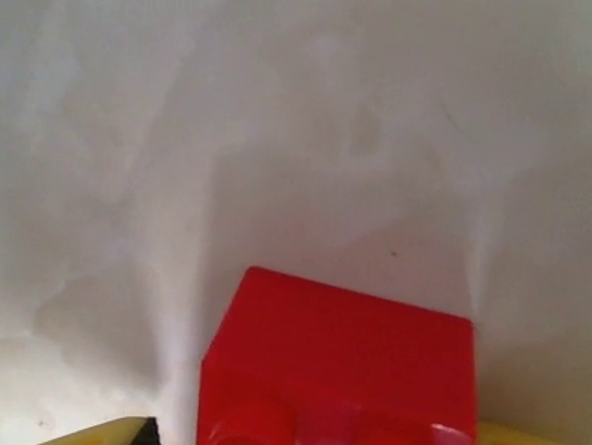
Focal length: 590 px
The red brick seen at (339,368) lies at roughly sixty-nine millimetres from the camera.
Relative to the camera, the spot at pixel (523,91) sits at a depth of sixty-two millimetres.
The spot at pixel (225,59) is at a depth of sixty-eight millimetres.
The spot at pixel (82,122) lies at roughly seventy-six millimetres from the camera.
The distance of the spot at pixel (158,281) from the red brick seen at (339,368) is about thirty-two millimetres.
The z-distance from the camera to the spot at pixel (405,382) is sixty-nine millimetres.
